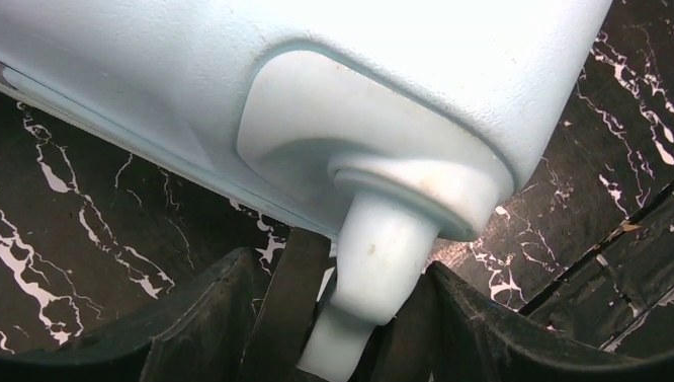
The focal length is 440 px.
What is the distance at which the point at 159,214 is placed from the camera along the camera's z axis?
0.316 metres

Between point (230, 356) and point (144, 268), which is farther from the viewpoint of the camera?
point (144, 268)

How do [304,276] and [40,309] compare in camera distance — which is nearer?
[304,276]

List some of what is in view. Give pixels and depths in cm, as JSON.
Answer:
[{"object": "shell", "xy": [227, 69], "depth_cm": 10.7}, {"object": "pale wheel mount", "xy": [377, 261], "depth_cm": 10.4}]

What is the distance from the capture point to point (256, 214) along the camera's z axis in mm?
325

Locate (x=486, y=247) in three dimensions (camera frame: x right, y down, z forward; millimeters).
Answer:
(119, 45, 345)

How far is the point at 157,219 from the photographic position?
0.315m

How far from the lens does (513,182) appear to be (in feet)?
0.358

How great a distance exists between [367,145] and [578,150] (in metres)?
0.333

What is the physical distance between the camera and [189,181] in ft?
1.056

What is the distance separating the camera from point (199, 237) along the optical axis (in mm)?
317

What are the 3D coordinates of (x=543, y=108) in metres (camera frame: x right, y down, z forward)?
(0.050, -0.020, 0.105)

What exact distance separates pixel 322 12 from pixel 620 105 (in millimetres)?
382

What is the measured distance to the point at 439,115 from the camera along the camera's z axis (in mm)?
99

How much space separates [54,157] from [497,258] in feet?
1.114

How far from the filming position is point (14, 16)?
12.1 centimetres

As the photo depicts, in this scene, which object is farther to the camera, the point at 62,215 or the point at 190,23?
the point at 62,215

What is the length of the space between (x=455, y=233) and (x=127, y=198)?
0.273m
